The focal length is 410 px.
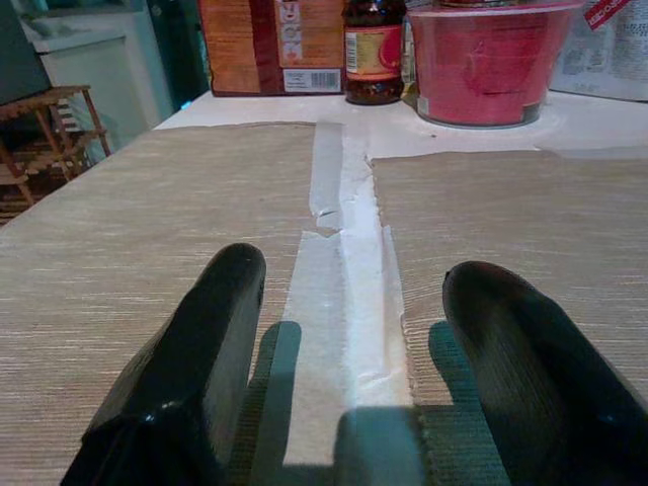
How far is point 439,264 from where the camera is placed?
17.1cm

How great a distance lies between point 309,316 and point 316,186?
0.379 feet

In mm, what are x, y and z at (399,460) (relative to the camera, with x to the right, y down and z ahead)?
(18, 55, 101)

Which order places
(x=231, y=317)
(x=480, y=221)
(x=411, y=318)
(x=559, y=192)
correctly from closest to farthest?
(x=231, y=317)
(x=411, y=318)
(x=480, y=221)
(x=559, y=192)

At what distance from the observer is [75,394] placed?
0.12 m

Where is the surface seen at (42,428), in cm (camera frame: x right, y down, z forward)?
(-8.0, 5.3, 11.5)

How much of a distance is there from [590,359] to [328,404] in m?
0.07

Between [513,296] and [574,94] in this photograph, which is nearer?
[513,296]

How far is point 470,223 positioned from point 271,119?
0.834ft

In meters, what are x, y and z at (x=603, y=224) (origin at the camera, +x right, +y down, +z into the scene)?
(0.130, -0.008, 0.190)

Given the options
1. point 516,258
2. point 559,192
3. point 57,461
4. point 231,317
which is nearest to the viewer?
point 231,317

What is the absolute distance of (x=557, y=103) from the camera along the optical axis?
38.2cm

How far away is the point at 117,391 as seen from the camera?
6.3 centimetres

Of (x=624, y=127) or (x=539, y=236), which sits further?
(x=624, y=127)

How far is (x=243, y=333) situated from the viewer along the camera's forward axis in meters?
0.09

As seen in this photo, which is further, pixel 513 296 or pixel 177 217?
pixel 177 217

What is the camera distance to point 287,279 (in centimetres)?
16.8

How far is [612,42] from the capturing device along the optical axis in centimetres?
35.9

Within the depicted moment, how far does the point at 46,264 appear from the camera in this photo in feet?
0.62

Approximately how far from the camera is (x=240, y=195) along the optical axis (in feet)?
0.79

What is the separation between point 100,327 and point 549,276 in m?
0.17

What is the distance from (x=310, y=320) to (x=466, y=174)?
154 mm

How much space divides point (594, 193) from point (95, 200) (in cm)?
28.6
